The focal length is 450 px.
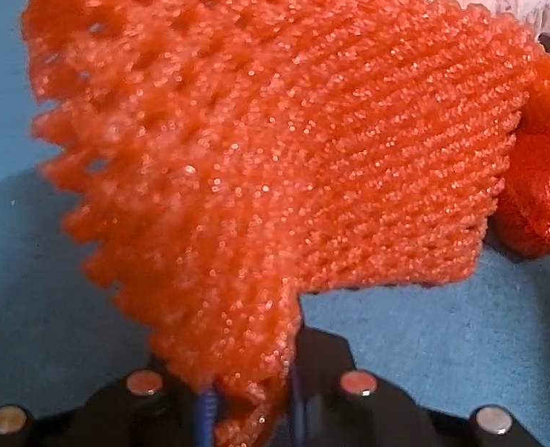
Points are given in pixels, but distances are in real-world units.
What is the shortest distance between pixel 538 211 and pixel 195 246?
5.56 inches

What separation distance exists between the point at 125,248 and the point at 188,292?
1.3cm

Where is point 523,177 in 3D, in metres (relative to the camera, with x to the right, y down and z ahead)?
(0.098, -0.016, 0.155)

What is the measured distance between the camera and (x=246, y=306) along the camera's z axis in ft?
0.272

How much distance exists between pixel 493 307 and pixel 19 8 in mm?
291

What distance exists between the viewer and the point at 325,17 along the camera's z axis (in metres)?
0.084

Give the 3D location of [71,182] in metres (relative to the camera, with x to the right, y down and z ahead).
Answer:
(-0.031, -0.006, 0.063)

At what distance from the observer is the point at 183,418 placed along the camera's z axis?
0.075 meters

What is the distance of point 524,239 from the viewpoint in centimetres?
16.1

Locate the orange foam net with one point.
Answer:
[270, 152]

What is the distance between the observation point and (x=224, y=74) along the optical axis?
0.075 m

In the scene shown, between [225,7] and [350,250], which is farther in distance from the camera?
[350,250]

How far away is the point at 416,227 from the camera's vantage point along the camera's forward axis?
126 millimetres

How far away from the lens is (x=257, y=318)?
0.276 feet

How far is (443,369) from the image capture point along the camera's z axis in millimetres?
136

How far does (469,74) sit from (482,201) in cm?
4.1

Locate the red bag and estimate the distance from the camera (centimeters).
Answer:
[538,199], 15.2 centimeters

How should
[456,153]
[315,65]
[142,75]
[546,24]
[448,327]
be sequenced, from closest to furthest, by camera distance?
[142,75] → [315,65] → [456,153] → [448,327] → [546,24]

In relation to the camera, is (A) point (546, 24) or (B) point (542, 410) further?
(A) point (546, 24)
